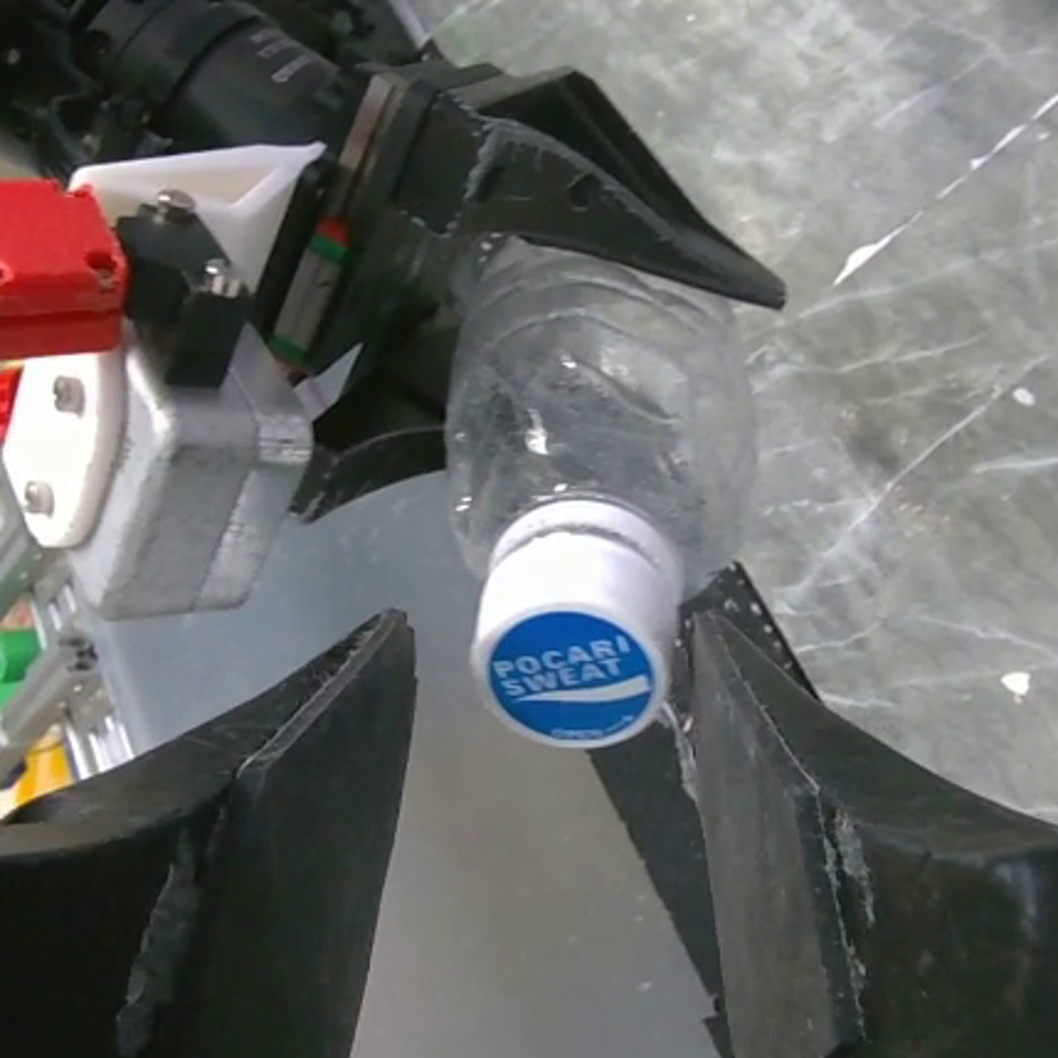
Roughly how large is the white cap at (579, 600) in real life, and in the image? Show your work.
Physical span: about 3.8 cm
Opposite edges: (559, 743), (594, 501)
Span in the image = sqrt((594 - 559)^2 + (743 - 501)^2) = 245 px
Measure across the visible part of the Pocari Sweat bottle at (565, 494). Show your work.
Physical span: about 5.8 cm
Opposite edges: (455, 494), (748, 494)
Span in the image = 748 - 455 = 293 px
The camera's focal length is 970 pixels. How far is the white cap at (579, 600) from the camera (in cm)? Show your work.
Distance from the camera = focal length * physical span / span in the image = 970 * 3.8 / 245 = 15.0 cm
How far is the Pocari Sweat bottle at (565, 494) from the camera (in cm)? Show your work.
Distance from the camera = focal length * physical span / span in the image = 970 * 5.8 / 293 = 19.2 cm
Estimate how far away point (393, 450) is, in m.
0.22
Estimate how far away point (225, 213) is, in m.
0.16
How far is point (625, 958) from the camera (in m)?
0.46
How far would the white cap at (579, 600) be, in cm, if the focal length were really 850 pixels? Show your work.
Distance from the camera = focal length * physical span / span in the image = 850 * 3.8 / 245 = 13.2 cm
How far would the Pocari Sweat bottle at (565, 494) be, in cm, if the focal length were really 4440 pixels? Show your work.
Distance from the camera = focal length * physical span / span in the image = 4440 * 5.8 / 293 = 87.9 cm
